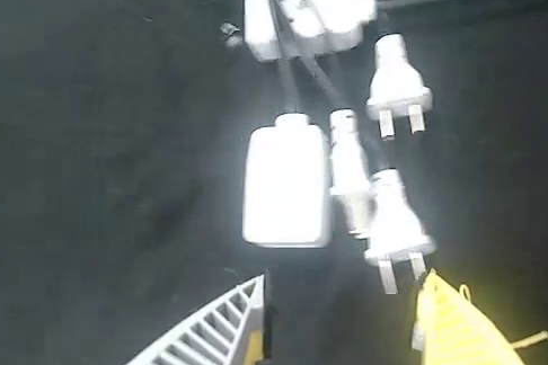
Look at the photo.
How long do you think the white socket block is? Answer: 5 cm
I'm wondering whether the white socket block is less wide than 7 cm. Return a boolean. Answer: True
So how far away from us is the white adapter in this picture? Answer: 22 cm
